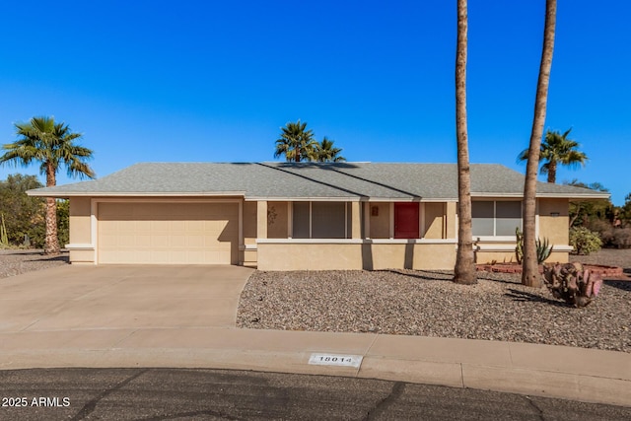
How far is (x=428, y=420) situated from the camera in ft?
14.4

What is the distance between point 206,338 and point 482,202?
1277cm

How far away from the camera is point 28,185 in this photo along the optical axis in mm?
57656

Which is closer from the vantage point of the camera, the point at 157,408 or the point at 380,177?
the point at 157,408

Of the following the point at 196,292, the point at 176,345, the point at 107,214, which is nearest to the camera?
the point at 176,345

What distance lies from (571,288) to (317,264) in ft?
25.5

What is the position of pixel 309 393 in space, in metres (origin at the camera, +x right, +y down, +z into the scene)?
(-0.07, 2.05, 5.06)

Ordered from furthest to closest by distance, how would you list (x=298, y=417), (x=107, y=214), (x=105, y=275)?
(x=107, y=214)
(x=105, y=275)
(x=298, y=417)

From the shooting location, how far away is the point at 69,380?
18.1 ft

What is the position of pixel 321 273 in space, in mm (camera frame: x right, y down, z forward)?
(200, 1974, 14188)

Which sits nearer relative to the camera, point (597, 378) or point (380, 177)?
point (597, 378)

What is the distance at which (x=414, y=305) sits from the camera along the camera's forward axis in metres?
9.45

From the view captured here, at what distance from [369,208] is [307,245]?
9.09 feet

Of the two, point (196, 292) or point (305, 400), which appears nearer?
point (305, 400)

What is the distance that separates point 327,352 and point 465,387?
1.91 m

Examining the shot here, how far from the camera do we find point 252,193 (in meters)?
15.2

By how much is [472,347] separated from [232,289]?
6.52 meters

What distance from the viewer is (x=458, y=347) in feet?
21.4

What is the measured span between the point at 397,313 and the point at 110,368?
5.11 m

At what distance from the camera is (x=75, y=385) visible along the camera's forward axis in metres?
5.34

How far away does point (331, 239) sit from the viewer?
15.6 metres

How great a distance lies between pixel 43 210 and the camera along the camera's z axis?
32.1 meters

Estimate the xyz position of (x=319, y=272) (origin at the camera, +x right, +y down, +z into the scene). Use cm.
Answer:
(14, 197, 1441)
